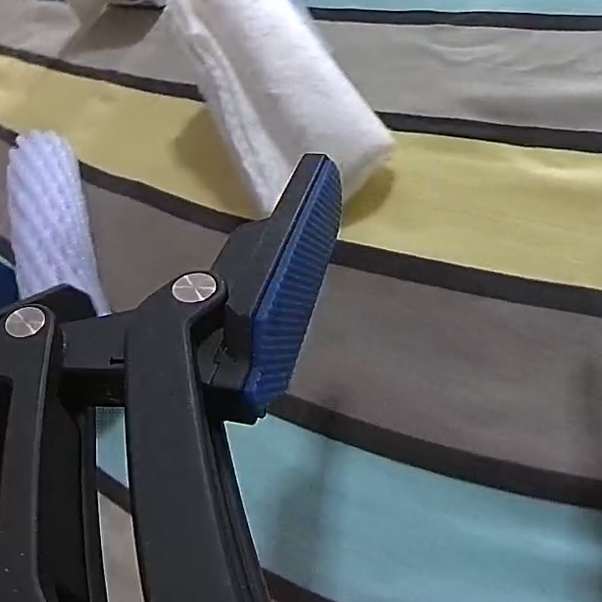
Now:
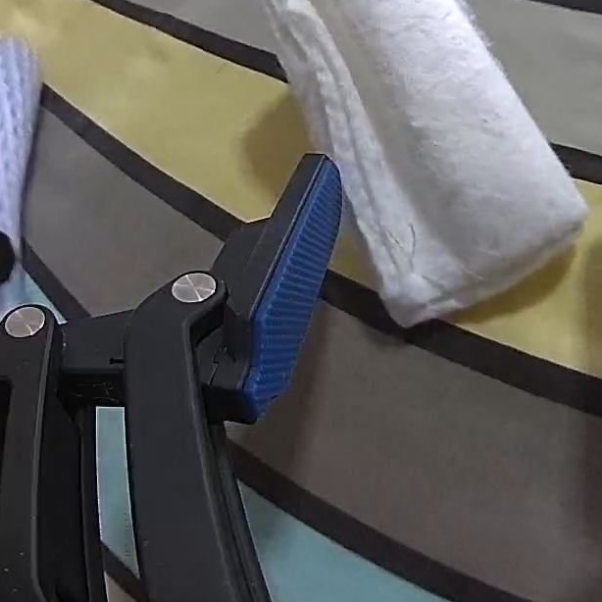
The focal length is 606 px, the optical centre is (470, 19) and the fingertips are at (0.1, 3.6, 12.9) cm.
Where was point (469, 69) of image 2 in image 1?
[306, 56]
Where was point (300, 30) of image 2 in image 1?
[200, 45]
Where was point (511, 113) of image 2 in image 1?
[335, 81]
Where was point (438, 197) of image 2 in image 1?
[291, 138]
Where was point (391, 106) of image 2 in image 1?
[258, 83]
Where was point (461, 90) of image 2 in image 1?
[302, 69]
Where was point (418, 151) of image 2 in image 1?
[276, 110]
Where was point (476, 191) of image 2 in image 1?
[313, 130]
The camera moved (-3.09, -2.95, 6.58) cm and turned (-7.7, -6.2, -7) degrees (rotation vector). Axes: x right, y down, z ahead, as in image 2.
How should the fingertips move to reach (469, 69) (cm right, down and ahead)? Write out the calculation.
Match in image 1: (306, 56)
Lens distortion: small
With the camera's turn undone = (306, 56) rotated by (7.7, 6.2, 7) degrees = (376, -41)
Disparity in y = -41 - 69 = -110 px
Pixels from centre = -41 - 19 = -60 px
Depth = (focal length * move down - pixels from centre * move ahead) / disparity = (606 * (-2.95) - (-60) * 6.58) / (-110) = (-1787.7 - (-394.8)) / (-110) = -1392.9 / (-110) = 12.7 cm
Right of the camera = (x - centre x) * depth / focal length = (469 - 470) * 12.7 / 606 = 0.0 cm
Down from the camera = (y - centre y) * depth / focal length = (69 - 19) * 12.7 / 606 = 1.0 cm
From the fingertips = (right, down, depth) - fingertips = (0.0, 1.0, 12.7) - (0.1, 3.6, 12.9) = (-0.1, -2.6, -0.2) cm
Between the fingers? no
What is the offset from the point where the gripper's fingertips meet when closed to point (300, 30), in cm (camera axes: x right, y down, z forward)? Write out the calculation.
Match in image 1: (200, 45)
Lens distortion: significant, but it mostly cancels in the depth
With the camera's turn undone = (200, 45) rotated by (7.7, 6.2, 7) degrees = (277, -64)
Disparity in y = -64 - 30 = -94 px
Pixels from centre = -64 - 19 = -83 px
Depth = (focal length * move down - pixels from centre * move ahead) / disparity = (606 * (-2.95) - (-83) * 6.58) / (-94) = (-1787.7 - (-546.14)) / (-94) = -1241.56 / (-94) = 13.2 cm
Right of the camera = (x - centre x) * depth / focal length = (300 - 470) * 13.2 / 606 = -3.7 cm
Down from the camera = (y - centre y) * depth / focal length = (30 - 19) * 13.2 / 606 = 0.2 cm
From the fingertips = (right, down, depth) - fingertips = (-3.7, 0.2, 13.2) - (0.1, 3.6, 12.9) = (-3.8, -3.4, 0.3) cm
Between the fingers? no
